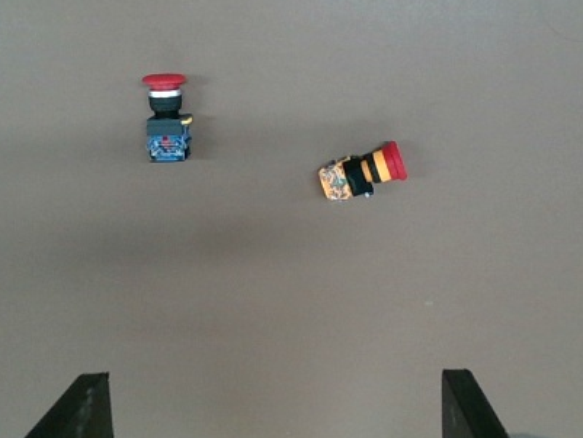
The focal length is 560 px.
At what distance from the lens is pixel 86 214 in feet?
1.848

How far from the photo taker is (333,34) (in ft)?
1.642

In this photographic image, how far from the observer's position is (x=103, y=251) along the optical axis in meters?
0.574

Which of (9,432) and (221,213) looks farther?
(9,432)

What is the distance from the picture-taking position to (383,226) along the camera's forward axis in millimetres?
552

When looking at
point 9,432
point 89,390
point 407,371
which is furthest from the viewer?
point 9,432

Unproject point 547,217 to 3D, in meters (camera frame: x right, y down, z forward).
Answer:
(0.251, -0.002, 0.541)

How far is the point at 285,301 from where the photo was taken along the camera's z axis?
1.906ft

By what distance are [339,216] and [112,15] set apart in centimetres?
28.2

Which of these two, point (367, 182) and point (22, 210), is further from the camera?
point (22, 210)

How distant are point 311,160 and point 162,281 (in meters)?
0.196

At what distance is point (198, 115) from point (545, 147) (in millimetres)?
331

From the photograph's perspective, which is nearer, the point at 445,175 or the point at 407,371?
the point at 445,175

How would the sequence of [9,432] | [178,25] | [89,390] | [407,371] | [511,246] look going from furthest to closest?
[9,432] → [407,371] → [511,246] → [178,25] → [89,390]

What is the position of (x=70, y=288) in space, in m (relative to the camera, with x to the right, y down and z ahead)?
(-0.225, 0.070, 0.588)

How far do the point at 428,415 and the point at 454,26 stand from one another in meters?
0.402

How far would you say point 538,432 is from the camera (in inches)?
24.14

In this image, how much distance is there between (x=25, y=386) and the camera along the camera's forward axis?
2.049 feet

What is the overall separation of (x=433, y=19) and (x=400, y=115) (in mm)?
92

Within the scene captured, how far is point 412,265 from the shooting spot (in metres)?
0.563

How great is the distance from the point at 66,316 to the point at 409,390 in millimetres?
366

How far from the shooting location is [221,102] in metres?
0.524

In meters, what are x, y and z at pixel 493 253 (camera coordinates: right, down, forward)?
(0.201, 0.034, 0.555)
